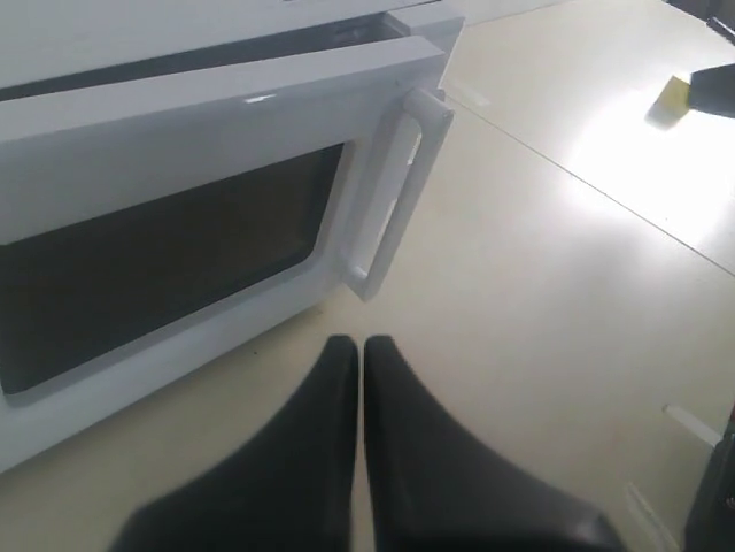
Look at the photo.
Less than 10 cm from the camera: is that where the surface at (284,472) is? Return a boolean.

True

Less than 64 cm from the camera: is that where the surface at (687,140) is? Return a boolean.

False

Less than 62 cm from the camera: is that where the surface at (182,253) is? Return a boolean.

True

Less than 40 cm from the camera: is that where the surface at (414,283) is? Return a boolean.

False

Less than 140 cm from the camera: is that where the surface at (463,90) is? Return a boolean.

True

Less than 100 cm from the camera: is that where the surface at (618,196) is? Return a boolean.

True

